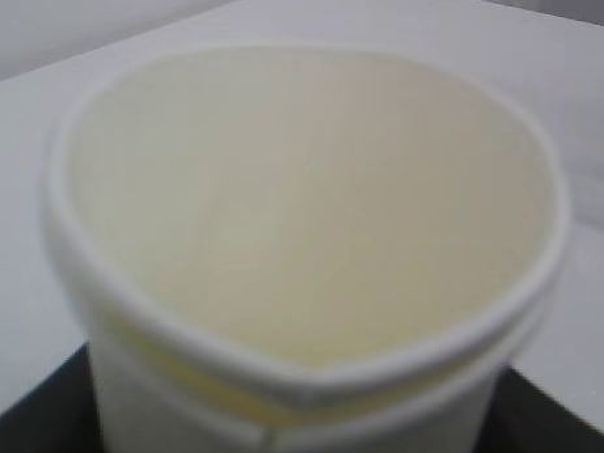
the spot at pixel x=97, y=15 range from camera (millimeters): 461
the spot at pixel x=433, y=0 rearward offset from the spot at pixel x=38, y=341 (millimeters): 420
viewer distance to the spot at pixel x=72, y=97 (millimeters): 395
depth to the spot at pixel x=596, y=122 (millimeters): 432
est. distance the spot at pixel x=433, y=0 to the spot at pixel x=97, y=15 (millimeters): 347
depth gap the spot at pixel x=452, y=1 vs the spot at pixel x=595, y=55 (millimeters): 109
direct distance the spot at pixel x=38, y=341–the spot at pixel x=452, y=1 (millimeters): 557
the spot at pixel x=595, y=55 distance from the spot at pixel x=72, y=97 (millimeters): 417
